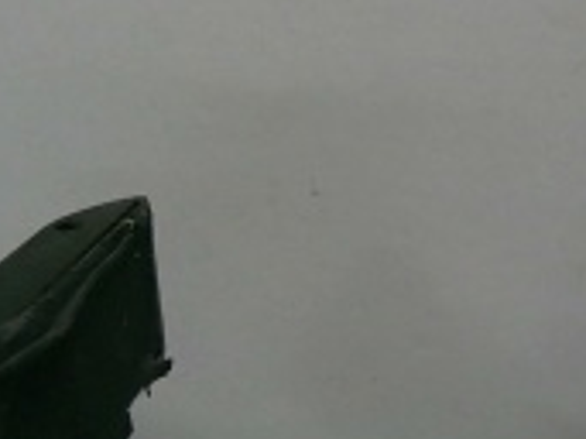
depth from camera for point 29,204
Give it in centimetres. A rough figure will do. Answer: Roughly 15 cm.
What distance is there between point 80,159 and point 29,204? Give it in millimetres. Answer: Roughly 13 mm.
